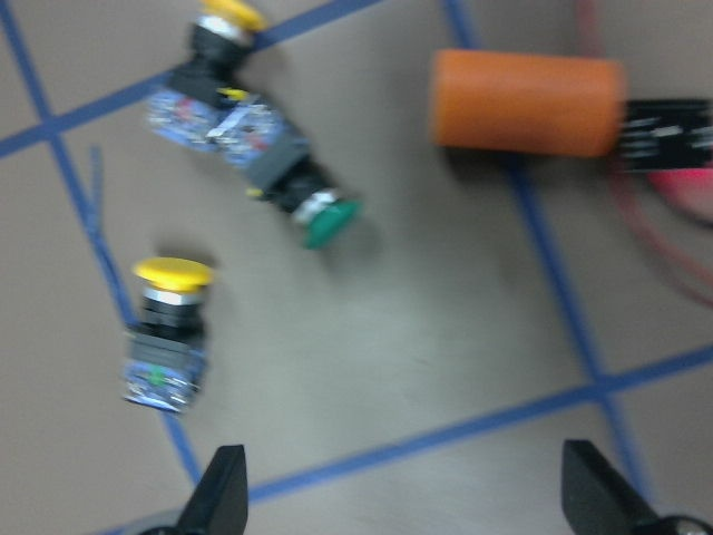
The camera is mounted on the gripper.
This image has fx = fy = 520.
Q: The yellow-capped button @ <179, 275> closer than 25 cm to the fingertips?
[a] Yes [b] No
A: a
Q: For the plain orange cylinder @ <516, 103>, what's the left/right correction for the gripper?
[a] right: 5.9 cm [b] left: 5.9 cm
A: a
Q: Advance the TCP 4.3 cm along its approach direction: would it remain short of the plain orange cylinder @ <516, 103>?
[a] Yes [b] No
A: a
Q: How far do you have to raise or lower the gripper, in its own frame, to point straight at the plain orange cylinder @ <516, 103>?
[a] down: 12.4 cm [b] up: 12.4 cm
A: b
